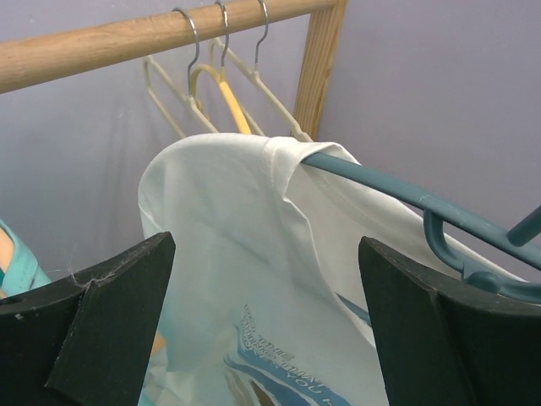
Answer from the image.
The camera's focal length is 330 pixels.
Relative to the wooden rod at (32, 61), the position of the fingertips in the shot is lower.
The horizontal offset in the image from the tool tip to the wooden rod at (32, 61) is 15 cm to the left.
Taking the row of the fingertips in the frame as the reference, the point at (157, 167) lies above it.
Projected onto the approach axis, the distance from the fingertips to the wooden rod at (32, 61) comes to 12 cm.
